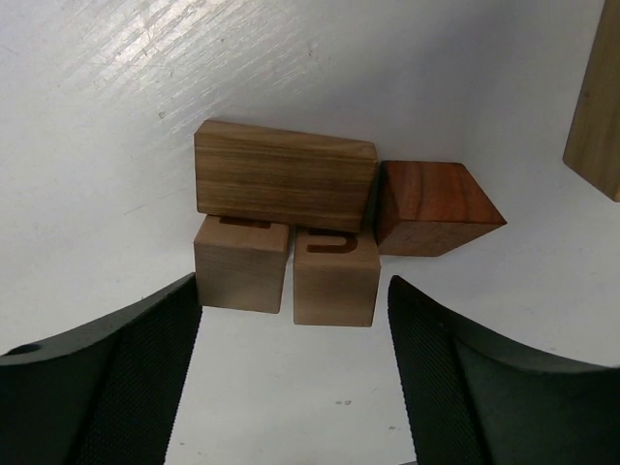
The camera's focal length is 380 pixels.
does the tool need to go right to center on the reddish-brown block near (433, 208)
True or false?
True

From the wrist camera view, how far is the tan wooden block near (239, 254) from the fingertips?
30 millimeters

